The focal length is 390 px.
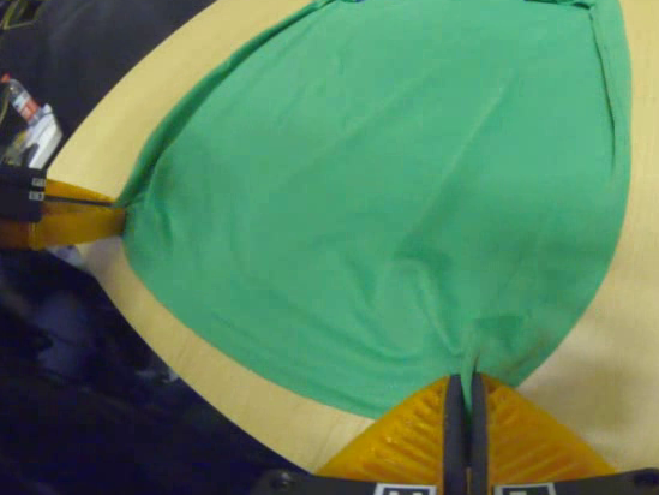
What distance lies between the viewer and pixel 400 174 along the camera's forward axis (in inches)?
7.98

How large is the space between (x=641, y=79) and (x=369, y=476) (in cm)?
27.1

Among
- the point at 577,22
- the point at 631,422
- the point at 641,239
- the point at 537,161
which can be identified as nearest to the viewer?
the point at 631,422

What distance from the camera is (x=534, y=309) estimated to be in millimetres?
138

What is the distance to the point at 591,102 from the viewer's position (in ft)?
0.55

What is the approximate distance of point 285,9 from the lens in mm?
425

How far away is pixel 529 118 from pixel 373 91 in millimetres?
114

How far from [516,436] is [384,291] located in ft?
0.32

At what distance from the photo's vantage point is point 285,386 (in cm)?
17.7

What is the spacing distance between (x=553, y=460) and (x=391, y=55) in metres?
0.30

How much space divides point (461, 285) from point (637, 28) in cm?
27.0

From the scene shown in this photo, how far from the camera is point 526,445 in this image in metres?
0.08

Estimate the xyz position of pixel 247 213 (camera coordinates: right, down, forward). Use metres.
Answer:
(-0.053, -0.023, 0.242)

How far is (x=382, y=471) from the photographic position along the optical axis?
0.08 metres

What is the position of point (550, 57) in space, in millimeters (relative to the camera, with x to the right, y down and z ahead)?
(140, -148, 198)

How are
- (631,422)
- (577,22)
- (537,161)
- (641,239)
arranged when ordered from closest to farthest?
(631,422) → (641,239) → (537,161) → (577,22)

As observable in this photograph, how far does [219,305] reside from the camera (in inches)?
8.57

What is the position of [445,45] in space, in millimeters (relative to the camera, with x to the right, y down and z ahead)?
(78, -175, 246)

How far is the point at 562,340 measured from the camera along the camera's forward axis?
128mm

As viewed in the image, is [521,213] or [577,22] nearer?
[521,213]

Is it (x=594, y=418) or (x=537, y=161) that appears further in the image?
(x=537, y=161)

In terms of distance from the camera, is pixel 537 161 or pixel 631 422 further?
pixel 537 161

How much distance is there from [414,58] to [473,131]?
0.10 metres
